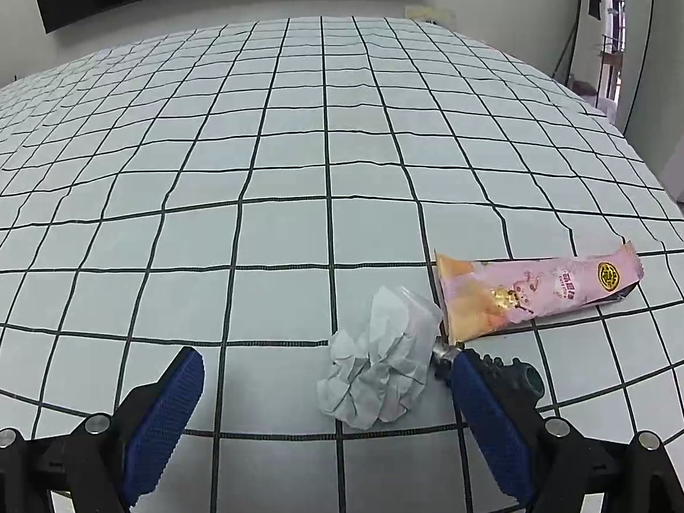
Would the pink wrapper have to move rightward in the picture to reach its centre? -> no
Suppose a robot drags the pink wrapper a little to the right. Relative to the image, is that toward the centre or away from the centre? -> away from the centre
